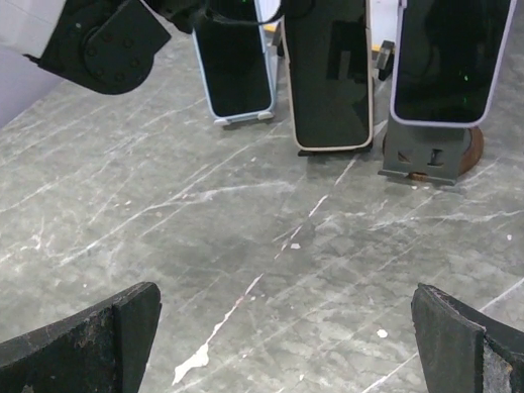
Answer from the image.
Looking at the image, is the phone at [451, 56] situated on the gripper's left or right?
Right.
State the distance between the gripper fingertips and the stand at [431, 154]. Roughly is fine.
~28 centimetres.
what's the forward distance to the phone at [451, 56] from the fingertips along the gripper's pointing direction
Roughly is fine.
~23 centimetres.
